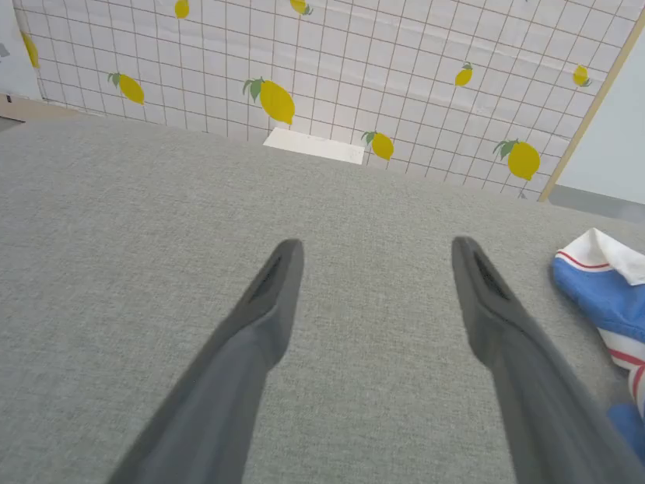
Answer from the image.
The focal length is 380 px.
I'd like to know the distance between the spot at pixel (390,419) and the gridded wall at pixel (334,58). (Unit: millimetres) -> 744
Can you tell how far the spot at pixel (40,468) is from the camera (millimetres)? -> 158
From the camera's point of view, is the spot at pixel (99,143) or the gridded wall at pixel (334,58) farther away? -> gridded wall at pixel (334,58)
